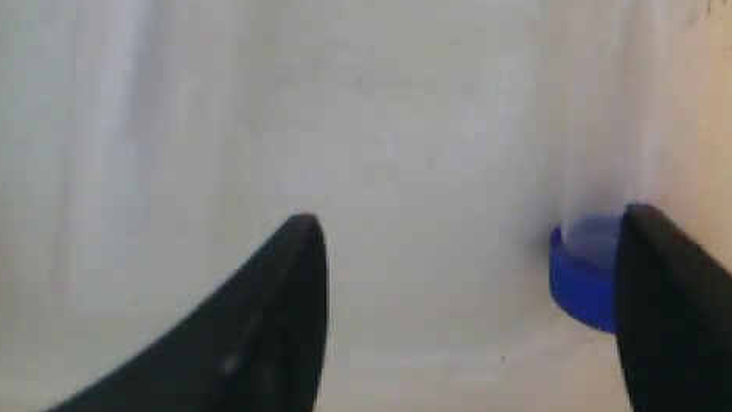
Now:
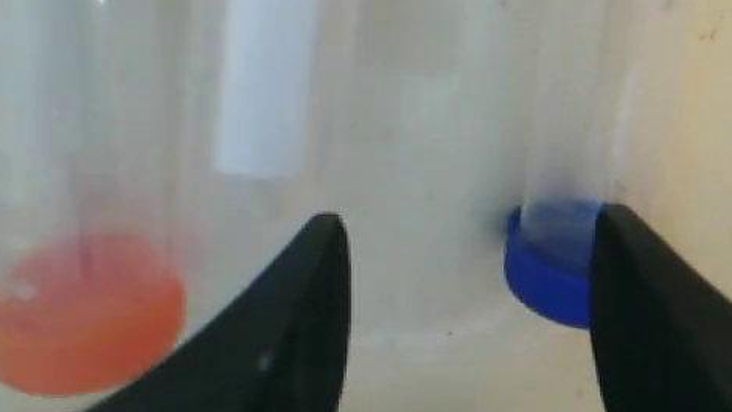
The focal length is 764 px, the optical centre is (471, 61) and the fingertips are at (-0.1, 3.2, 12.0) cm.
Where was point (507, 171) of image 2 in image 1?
[547, 192]
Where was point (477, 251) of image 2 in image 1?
[523, 269]
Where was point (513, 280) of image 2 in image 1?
[558, 295]
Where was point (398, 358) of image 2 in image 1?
[450, 379]
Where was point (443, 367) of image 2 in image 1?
[491, 390]
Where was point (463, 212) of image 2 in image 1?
[507, 232]
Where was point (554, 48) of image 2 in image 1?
[582, 69]
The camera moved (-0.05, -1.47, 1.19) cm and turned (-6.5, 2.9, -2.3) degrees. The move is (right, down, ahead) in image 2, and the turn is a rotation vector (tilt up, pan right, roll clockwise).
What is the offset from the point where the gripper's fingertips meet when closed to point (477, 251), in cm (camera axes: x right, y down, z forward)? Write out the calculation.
Same point in image 1: (523, 269)
Lens distortion: small
Without the rotation = (523, 269) rotated by (6.5, -2.9, 2.3) degrees = (477, 179)
Shift in y = 179 - 251 = -72 px
Pixels from centre = 179 - 61 = 118 px
Depth = (focal length * move down - pixels from centre * move ahead) / shift = (764 * (-1.47) - 118 * 1.19) / (-72) = (-1123.08 - 140.42) / (-72) = -1263.5 / (-72) = 17.5 cm
Right of the camera = (x - centre x) * depth / focal length = (477 - 471) * 17.5 / 764 = 0.1 cm
Down from the camera = (y - centre y) * depth / focal length = (251 - 61) * 17.5 / 764 = 4.4 cm
From the fingertips = (right, down, depth) - fingertips = (0.1, 4.4, 17.5) - (-0.1, 3.2, 12.0) = (0.2, 1.2, 5.5) cm
Between the fingers? no
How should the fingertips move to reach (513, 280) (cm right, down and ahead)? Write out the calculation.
Same point in image 1: (558, 295)
Lens distortion: small
Without the rotation = (558, 295) rotated by (6.5, -2.9, 2.3) degrees = (510, 205)
Shift in y = 205 - 280 = -75 px
Pixels from centre = 205 - 61 = 144 px
Depth = (focal length * move down - pixels from centre * move ahead) / shift = (764 * (-1.47) - 144 * 1.19) / (-75) = (-1123.08 - 171.36) / (-75) = -1294.44 / (-75) = 17.3 cm
Right of the camera = (x - centre x) * depth / focal length = (513 - 471) * 17.3 / 764 = 1.0 cm
Down from the camera = (y - centre y) * depth / focal length = (280 - 61) * 17.3 / 764 = 5.0 cm
From the fingertips = (right, down, depth) - fingertips = (1.0, 5.0, 17.3) - (-0.1, 3.2, 12.0) = (1.1, 1.8, 5.3) cm
Between the fingers? no
